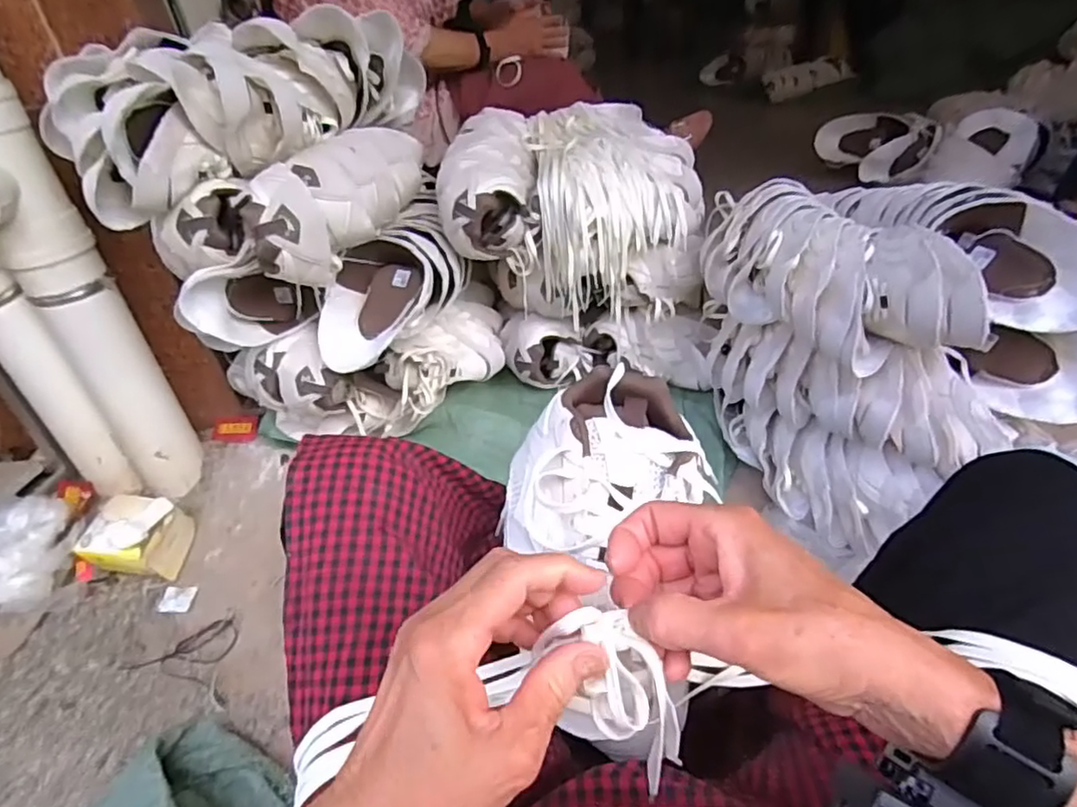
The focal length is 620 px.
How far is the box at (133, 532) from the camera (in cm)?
101.3
